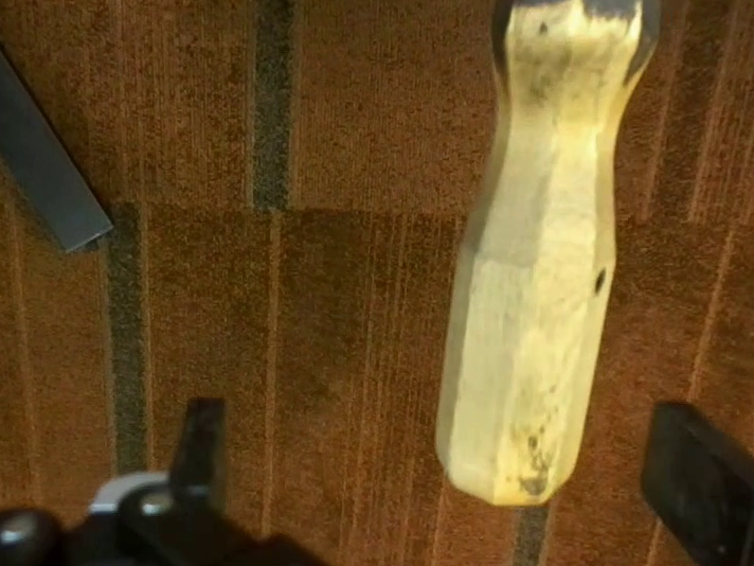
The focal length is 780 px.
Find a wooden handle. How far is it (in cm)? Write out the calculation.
Pixel: (574, 27)
Endpoints: (466, 228), (613, 250)
Size in pixels = sqrt((613 - 466)**2 + (250 - 228)**2) = 149 px
Actual size ~ 3.3 cm
Depth = focal length * actual size / size in pixels = 780 * 3.3 / 149 = 17.3 cm
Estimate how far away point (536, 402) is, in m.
0.185
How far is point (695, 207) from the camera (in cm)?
105.2
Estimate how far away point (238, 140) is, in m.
1.003
